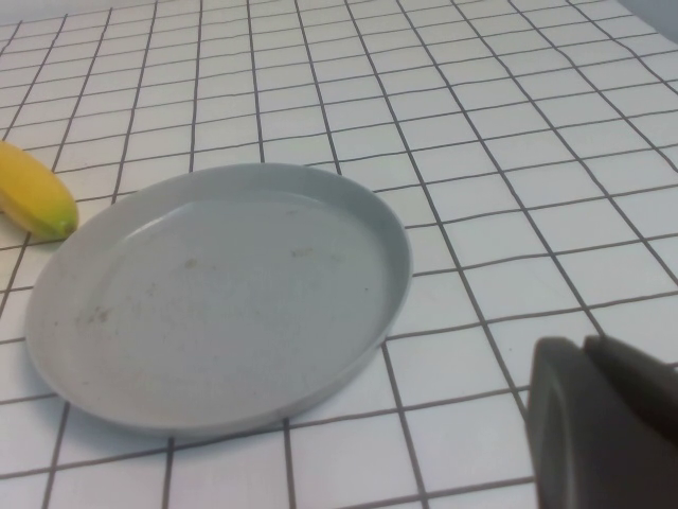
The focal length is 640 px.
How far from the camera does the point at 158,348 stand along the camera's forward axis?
0.316 meters

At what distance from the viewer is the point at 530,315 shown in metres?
0.314

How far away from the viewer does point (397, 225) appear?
1.140 ft

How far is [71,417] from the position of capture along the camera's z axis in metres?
0.294

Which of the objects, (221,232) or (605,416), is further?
(221,232)

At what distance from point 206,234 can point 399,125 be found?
17.0 centimetres

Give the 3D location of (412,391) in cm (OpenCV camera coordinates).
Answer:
(3.4, 5.5, 28.6)

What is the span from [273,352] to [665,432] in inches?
9.28

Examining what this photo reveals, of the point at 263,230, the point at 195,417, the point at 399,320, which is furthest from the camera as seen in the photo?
the point at 263,230

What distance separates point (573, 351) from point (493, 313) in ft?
0.695

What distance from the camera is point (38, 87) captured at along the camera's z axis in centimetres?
57.2

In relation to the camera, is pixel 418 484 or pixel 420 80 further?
pixel 420 80

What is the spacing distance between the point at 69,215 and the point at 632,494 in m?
0.371

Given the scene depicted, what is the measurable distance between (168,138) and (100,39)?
240 mm

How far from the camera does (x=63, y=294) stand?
1.122 ft

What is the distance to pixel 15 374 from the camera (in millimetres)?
316

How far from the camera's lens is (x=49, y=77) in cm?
58.5

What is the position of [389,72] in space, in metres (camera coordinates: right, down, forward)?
(0.043, -0.160, 0.527)

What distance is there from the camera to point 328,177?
1.263 ft

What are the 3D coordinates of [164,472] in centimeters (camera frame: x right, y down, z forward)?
(-7.1, 8.4, 26.7)

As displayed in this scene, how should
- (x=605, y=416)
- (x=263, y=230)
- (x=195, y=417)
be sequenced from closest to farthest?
(x=605, y=416), (x=195, y=417), (x=263, y=230)

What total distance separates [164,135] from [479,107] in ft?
0.767

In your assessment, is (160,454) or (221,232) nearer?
(160,454)
